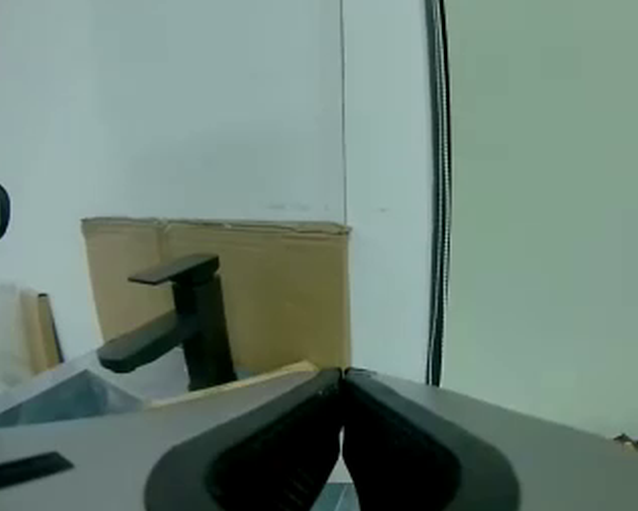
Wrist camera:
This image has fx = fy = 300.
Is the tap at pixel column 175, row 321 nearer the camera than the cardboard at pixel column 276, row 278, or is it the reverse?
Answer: The tap
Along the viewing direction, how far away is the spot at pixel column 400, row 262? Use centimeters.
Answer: 34.0 cm
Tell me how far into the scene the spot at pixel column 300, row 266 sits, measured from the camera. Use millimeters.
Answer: 376 mm
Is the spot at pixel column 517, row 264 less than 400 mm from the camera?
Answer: Nope
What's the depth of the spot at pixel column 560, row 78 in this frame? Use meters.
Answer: 0.374 m
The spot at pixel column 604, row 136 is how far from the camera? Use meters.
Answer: 0.368 m
